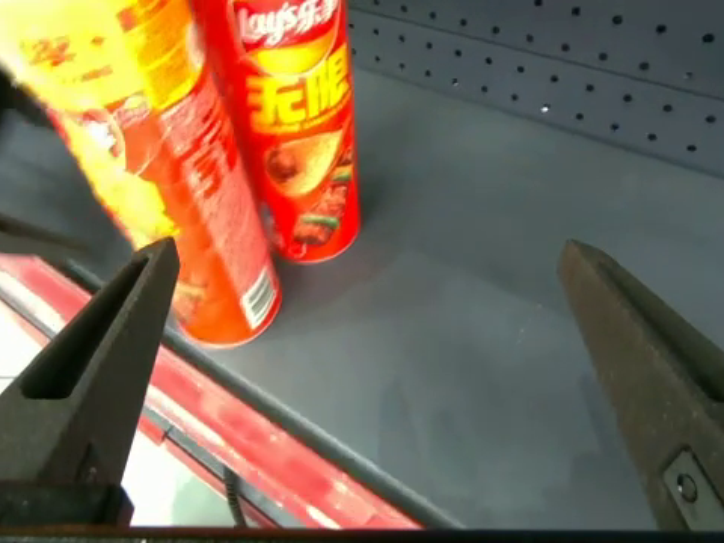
* **proximity winner the spot at pixel <385, 211> vs the spot at pixel <503, 124>:** The spot at pixel <385, 211>
* **camera range to the spot at pixel <658, 484>:** 88 millimeters
* **the spot at pixel <389, 97> range from camera:** 414 millimeters
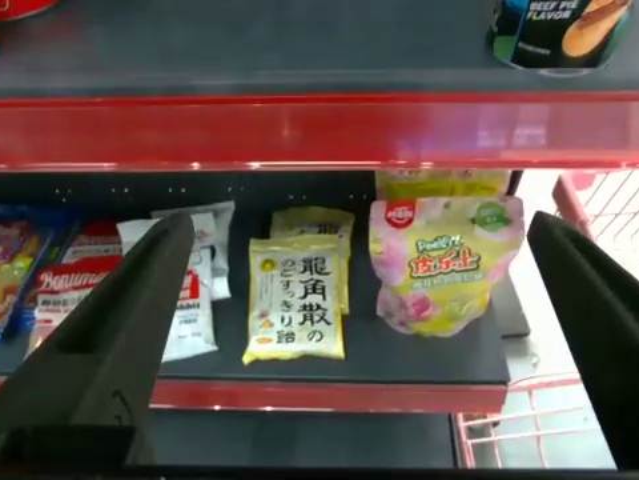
* **proximity winner the spot at pixel <470, 331> vs the spot at pixel <36, 208>:** The spot at pixel <470, 331>
* **camera range to the spot at pixel <527, 46>:** 215 millimeters
* **the spot at pixel <95, 236> range from camera:** 710 millimeters
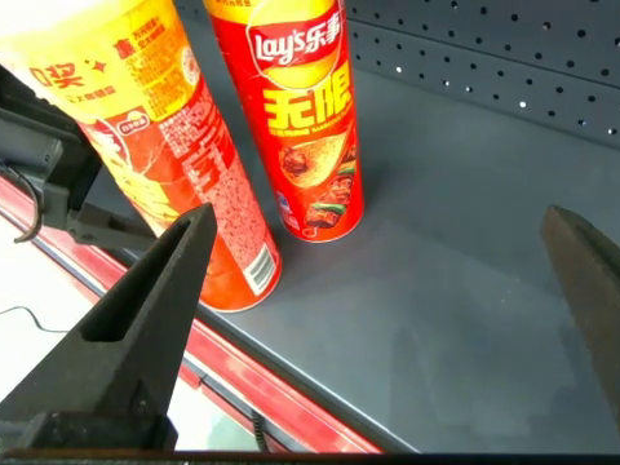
* **proximity winner the spot at pixel <341, 96> vs the spot at pixel <588, 113>:** The spot at pixel <341, 96>
* **camera range to the spot at pixel <286, 60>:** 187 millimeters
* **the spot at pixel <160, 224> range from camera:** 214 millimeters
